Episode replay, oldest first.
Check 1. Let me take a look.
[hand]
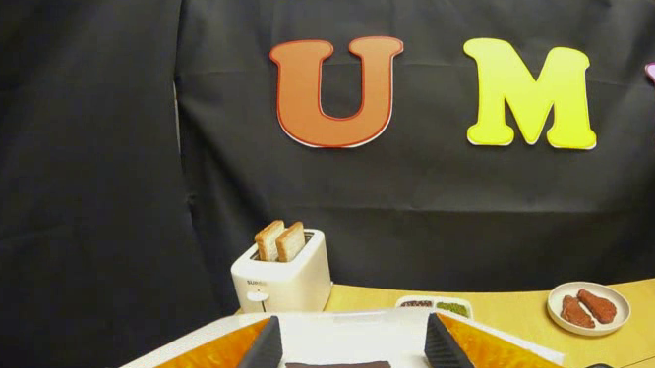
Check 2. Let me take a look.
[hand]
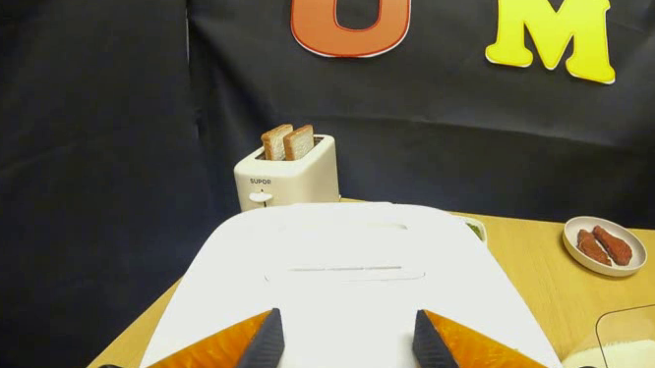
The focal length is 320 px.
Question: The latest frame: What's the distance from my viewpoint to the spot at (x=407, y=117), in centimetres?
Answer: 69.8 centimeters

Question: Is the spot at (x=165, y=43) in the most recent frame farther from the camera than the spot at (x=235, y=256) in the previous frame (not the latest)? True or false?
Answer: false

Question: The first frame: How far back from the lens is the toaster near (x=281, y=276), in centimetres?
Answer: 45.7 centimeters

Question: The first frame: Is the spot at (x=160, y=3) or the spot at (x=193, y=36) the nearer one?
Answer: the spot at (x=160, y=3)

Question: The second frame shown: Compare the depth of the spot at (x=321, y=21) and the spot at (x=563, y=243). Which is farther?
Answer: the spot at (x=321, y=21)

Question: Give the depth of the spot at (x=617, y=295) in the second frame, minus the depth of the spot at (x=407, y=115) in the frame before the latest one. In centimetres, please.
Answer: -40.0 centimeters

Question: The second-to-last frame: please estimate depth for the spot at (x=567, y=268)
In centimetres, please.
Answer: 65.0 centimeters

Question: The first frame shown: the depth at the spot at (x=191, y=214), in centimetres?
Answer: 76.7 centimeters

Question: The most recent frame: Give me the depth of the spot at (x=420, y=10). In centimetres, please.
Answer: 58.3 centimeters

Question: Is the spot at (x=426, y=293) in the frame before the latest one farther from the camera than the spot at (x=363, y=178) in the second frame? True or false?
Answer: false

